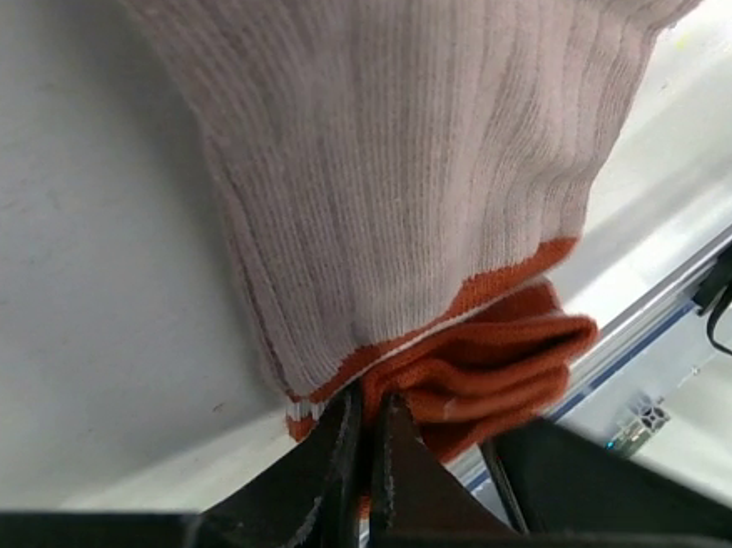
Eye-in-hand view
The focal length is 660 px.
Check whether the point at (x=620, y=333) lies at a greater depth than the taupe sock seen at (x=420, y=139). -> yes
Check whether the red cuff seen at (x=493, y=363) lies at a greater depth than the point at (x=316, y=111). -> yes
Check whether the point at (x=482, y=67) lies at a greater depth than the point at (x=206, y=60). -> yes
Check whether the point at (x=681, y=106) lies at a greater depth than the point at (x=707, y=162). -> no
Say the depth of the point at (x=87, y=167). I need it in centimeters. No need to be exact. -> about 7 cm
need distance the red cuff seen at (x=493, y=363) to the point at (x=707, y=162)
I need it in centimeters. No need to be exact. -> about 11 cm
